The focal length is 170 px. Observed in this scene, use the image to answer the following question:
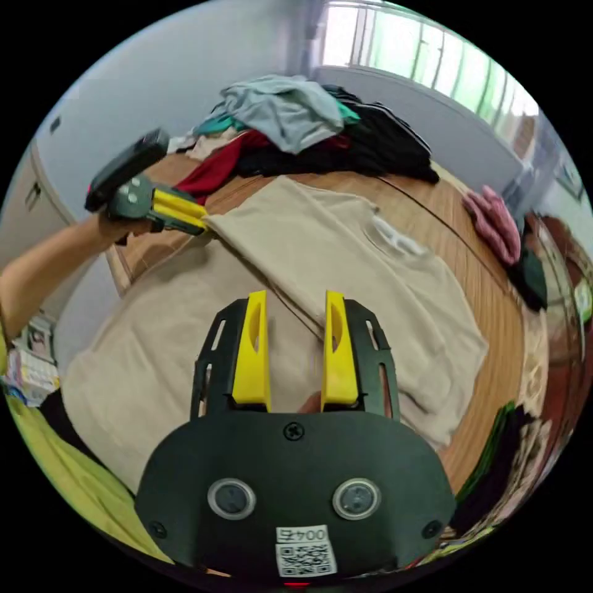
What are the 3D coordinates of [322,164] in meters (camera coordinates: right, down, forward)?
(0.102, -0.500, 0.514)

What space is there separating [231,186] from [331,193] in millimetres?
328

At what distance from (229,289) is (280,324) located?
12.0 centimetres

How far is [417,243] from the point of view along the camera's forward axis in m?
0.41

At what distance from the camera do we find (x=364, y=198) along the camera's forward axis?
43.7 cm

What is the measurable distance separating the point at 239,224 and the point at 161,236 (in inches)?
9.51

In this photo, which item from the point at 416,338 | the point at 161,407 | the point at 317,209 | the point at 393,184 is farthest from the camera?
the point at 393,184

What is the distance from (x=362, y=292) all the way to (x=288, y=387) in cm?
22.7

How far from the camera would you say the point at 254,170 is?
0.49 meters

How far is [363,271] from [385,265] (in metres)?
0.07

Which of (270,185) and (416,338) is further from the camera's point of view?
(270,185)

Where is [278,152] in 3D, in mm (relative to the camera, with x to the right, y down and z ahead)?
(-60, -528, 480)

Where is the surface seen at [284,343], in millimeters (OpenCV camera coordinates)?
(-18, 71, 285)

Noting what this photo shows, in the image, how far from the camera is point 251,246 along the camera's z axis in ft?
1.13

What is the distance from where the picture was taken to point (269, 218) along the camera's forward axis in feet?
1.26

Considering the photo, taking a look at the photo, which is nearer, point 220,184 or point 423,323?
point 423,323

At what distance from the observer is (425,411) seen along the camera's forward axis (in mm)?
235

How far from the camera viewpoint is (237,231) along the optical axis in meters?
0.35

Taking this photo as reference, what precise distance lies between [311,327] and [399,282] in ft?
0.76

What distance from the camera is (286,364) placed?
27.2 centimetres

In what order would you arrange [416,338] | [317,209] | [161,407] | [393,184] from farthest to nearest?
[393,184] > [317,209] > [416,338] > [161,407]

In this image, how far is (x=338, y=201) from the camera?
44.2 centimetres

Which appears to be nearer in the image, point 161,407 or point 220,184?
point 161,407
